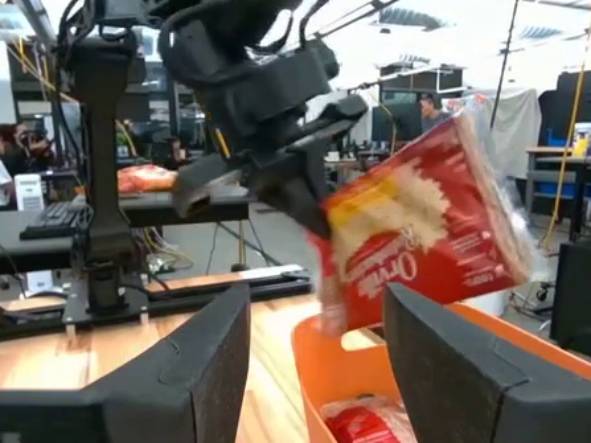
[request] Measured from the camera, is pixel (12,369) farther than the red bag at (430,230)? Yes or no?
[reply] yes
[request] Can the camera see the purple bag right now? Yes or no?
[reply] no
